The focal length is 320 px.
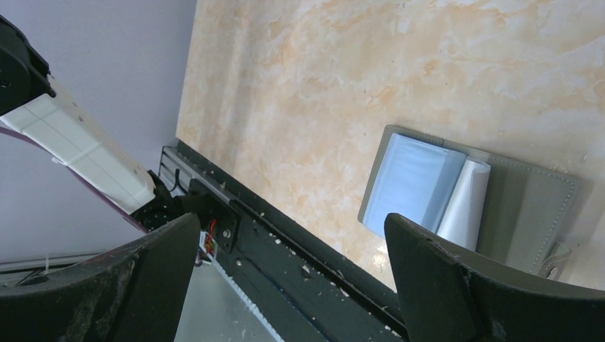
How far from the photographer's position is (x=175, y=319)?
116mm

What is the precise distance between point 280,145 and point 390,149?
7.38 inches

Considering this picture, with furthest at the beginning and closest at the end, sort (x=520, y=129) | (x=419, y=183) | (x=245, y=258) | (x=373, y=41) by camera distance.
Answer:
(x=245, y=258) → (x=373, y=41) → (x=419, y=183) → (x=520, y=129)

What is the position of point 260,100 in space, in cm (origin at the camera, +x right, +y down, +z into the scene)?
(-6.5, -10.8, 48.3)

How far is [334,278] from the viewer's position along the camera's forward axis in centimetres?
36.6

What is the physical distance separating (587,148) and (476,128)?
7.0 cm

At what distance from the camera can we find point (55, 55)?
602 mm

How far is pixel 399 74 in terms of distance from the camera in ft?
1.01

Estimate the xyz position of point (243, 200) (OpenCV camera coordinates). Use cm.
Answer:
(-10.0, 5.0, 53.4)

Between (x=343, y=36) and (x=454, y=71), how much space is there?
14.4 centimetres

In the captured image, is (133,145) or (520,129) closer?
(520,129)

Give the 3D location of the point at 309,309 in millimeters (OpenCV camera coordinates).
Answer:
(8, 170, 383)

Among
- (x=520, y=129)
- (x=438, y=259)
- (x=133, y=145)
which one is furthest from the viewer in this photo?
(x=133, y=145)

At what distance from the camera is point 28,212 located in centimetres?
65.7

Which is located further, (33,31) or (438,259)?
(33,31)

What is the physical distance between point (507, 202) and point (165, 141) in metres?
0.76

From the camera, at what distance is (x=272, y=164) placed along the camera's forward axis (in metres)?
0.45

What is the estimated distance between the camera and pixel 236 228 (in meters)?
0.51

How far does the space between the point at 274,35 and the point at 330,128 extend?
0.19 meters

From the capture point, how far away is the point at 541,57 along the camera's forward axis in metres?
0.22

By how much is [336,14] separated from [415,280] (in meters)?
0.34

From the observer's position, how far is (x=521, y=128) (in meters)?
0.23

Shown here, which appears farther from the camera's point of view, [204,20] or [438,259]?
[204,20]
